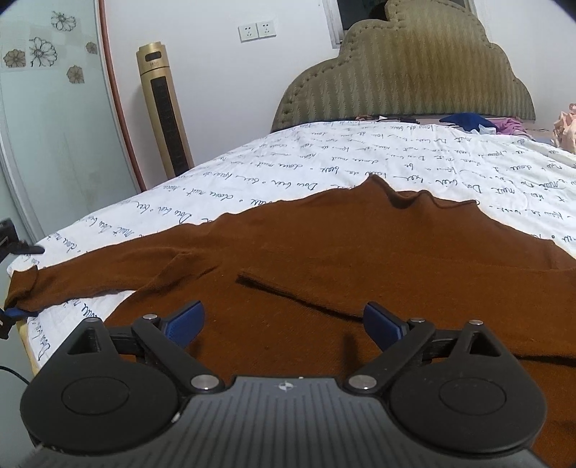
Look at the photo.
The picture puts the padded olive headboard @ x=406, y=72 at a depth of 1114 millimetres.
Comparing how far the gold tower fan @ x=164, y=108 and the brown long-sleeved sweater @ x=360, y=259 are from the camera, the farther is the gold tower fan.
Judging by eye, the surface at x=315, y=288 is 208 millimetres from the camera.
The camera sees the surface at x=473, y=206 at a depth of 280 millimetres.
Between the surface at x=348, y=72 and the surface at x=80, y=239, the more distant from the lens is the surface at x=348, y=72.
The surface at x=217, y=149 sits 1260 millimetres from the camera.
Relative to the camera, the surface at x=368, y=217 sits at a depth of 293 millimetres.
